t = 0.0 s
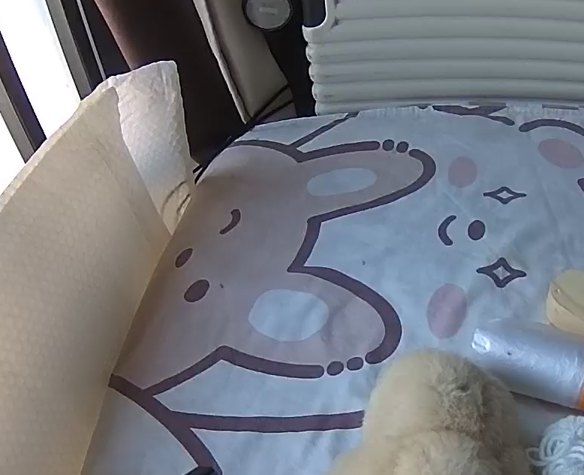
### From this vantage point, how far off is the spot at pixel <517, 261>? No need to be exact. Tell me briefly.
I'd estimate 416 mm.

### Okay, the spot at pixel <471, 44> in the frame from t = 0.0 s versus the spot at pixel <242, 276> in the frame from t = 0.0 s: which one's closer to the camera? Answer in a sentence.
The spot at pixel <242, 276> in the frame from t = 0.0 s sits closer.

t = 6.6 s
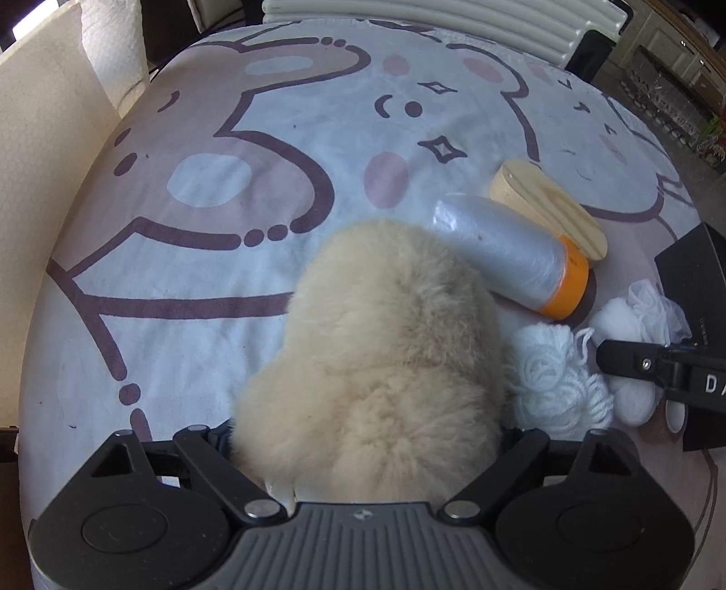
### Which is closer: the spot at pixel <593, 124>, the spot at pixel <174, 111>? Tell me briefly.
Closer: the spot at pixel <174, 111>

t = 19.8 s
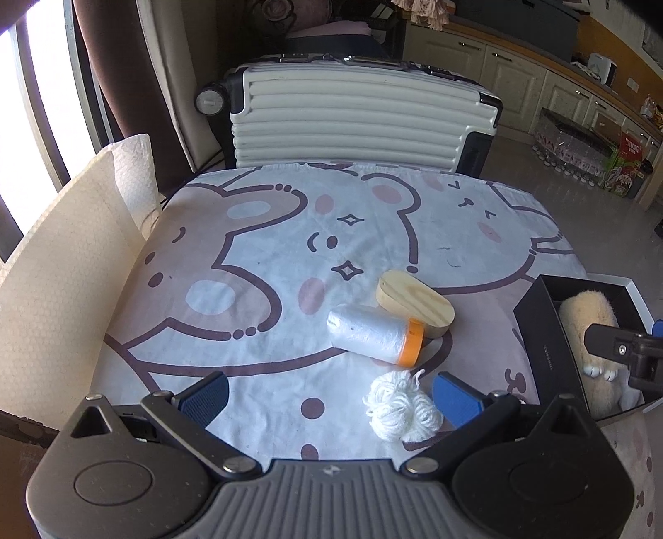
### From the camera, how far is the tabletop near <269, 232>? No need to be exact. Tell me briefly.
Estimated at 415 mm.

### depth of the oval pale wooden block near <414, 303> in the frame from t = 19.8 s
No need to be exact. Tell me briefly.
Maybe 322 mm.

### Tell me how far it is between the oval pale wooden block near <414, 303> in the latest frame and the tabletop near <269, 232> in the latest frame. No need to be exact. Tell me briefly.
I'd say 219 mm.

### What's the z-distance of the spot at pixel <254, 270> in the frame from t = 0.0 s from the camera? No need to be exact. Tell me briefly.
Estimated at 462 mm.

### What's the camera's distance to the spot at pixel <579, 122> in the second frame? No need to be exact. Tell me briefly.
It's roughly 282 mm from the lens.

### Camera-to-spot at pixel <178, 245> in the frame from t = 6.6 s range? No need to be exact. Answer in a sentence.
The camera is 189 mm from the spot at pixel <178, 245> in the frame from t = 6.6 s.

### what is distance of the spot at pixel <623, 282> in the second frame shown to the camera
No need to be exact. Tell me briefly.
About 210 mm from the camera.

